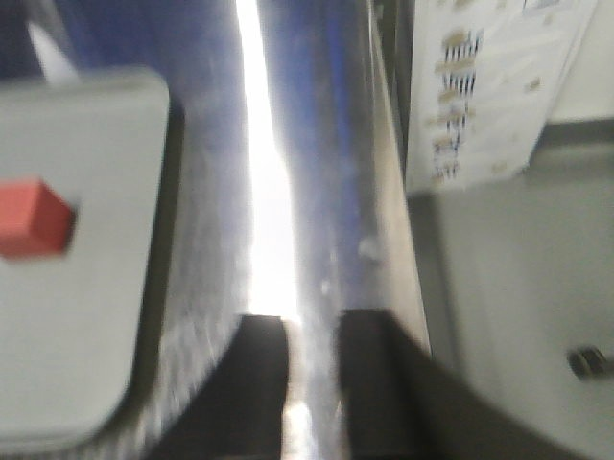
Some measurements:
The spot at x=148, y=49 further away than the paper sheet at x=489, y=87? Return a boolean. false
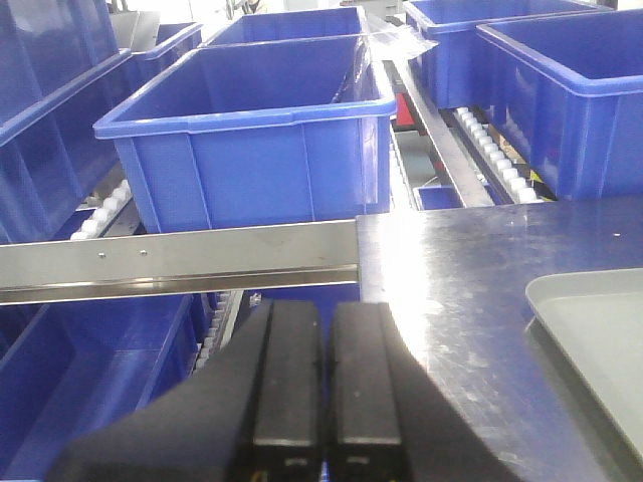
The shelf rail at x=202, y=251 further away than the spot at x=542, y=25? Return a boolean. false
